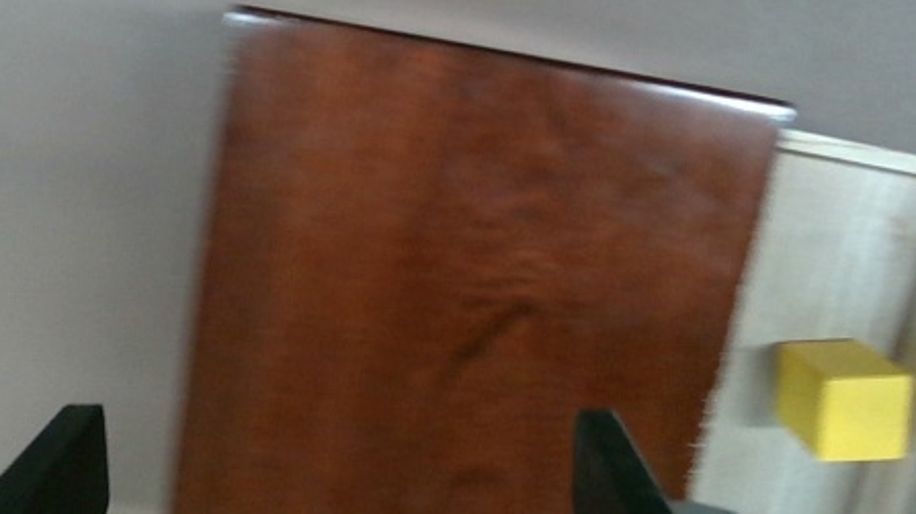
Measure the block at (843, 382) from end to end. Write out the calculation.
Real span ≈ 6.9 cm
Endpoints: (843, 340), (843, 461)
Span in pixels = 461 - 340 = 121 px
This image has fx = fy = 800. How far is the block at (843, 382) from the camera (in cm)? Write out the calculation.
Depth = focal length · real span / span in pixels = 800 · 6.9 / 121 = 45.6 cm
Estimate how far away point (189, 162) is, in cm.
59.3
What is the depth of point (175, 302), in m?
0.609
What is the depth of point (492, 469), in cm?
39.0
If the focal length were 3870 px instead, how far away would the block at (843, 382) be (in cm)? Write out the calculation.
Depth = focal length · real span / span in pixels = 3870 · 6.9 / 121 = 220.7 cm
